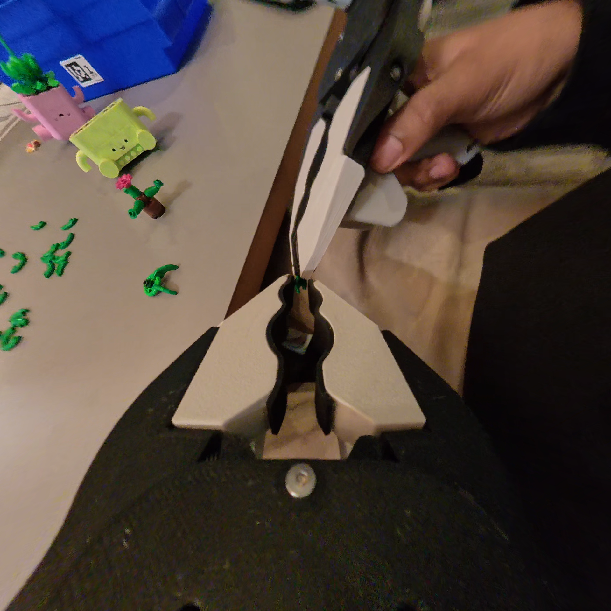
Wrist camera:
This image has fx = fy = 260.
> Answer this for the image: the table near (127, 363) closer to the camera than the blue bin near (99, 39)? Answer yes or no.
Yes.
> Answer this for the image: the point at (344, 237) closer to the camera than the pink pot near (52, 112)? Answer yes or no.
Yes.
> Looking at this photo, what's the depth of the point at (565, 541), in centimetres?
10.4 centimetres.
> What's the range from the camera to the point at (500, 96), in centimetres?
13.1 centimetres.
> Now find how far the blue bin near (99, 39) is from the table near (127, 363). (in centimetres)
40.6 centimetres.
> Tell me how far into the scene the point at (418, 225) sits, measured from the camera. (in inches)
8.4 inches.
